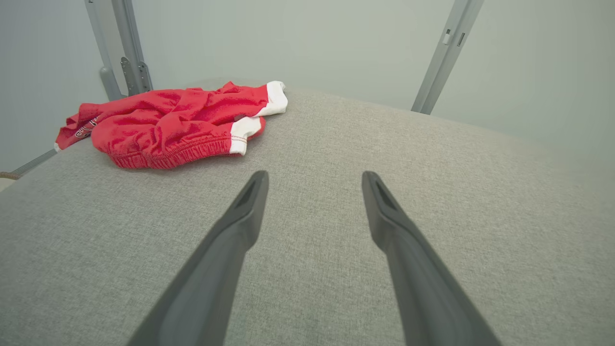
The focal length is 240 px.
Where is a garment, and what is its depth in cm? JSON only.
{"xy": [178, 123], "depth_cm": 21.6}
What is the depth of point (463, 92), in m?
0.707
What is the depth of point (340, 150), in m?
0.288
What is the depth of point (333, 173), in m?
0.253
